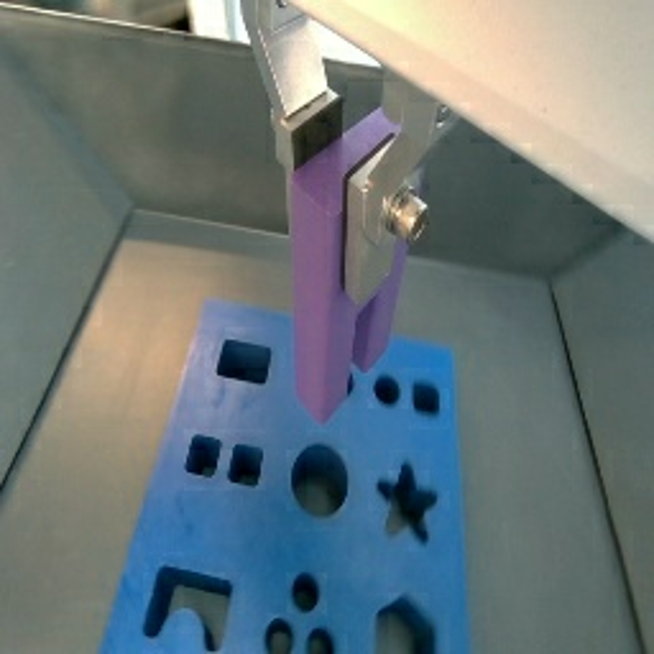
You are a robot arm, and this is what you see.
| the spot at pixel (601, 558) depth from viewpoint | 34 cm |
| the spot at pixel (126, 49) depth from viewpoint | 39 cm |
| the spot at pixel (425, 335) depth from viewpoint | 43 cm |
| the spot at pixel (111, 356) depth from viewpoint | 39 cm |
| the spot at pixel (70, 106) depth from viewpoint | 42 cm |
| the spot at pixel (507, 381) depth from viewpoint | 41 cm |
